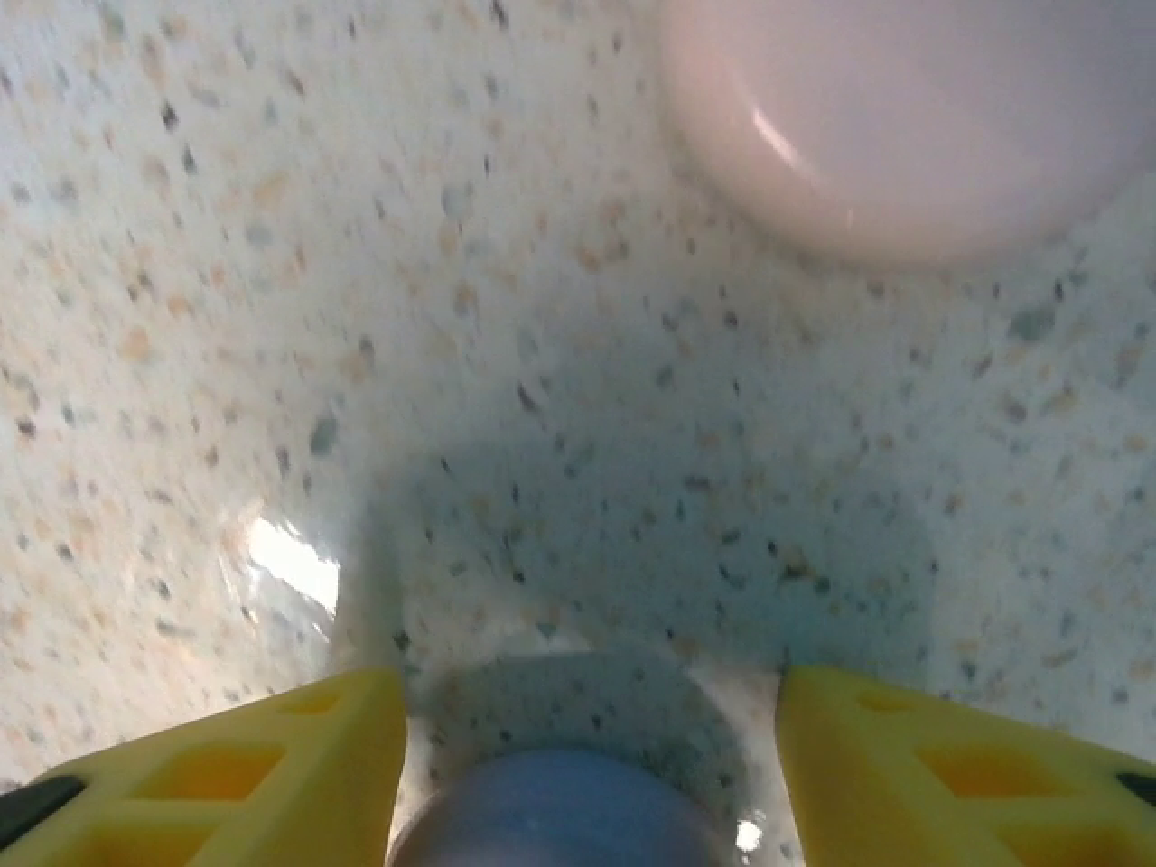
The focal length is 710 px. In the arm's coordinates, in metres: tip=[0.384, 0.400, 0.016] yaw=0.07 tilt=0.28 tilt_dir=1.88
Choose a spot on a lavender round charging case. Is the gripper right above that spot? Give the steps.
Lavender round charging case: at (560, 817)
Where the gripper would land: (592, 696)
Error right in the image: about -0.002 m
Error up in the image: about -0.007 m
Image right, in the arm's axes = (cos(yaw), sin(yaw)) = (cos(0.07), sin(0.07)) = (0.998, 0.070)
Image up, in the arm's axes = (-sin(yaw), cos(yaw)) = (-0.070, 0.998)
Move = error right * image right + error up * image up = -0.002 * (0.998, 0.070) + (-0.007) * (-0.070, 0.998) = (-0.002, -0.007) m
Goal = tip + move = (0.384, 0.400) + (-0.002, -0.007) = (0.382, 0.393) m
Distance to move = sqrt((-0.002)^2 + (-0.007)^2) = 0.007 m
Lined up (within 0.02 m)? 0.007 < 0.02, so yes
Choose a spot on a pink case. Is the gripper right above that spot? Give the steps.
Pink case: at (904, 109)
Where the gripper would land: (592, 696)
Error right in the image: about 0.029 m
Error up in the image: about 0.067 m
Image right, in the arm's axes = (cos(yaw), sin(yaw)) = (cos(0.07), sin(0.07)) = (0.998, 0.070)
Image up, in the arm's axes = (-sin(yaw), cos(yaw)) = (-0.070, 0.998)
Move = error right * image right + error up * image up = 0.029 * (0.998, 0.070) + 0.067 * (-0.070, 0.998) = (0.024, 0.069) m
Goal = tip + move = (0.384, 0.400) + (0.024, 0.069) = (0.408, 0.469) m
Distance to move = sqrt(0.024^2 + 0.069^2) = 0.073 m
Lined up (within 0.02 m)? 0.073 >= 0.02, so no
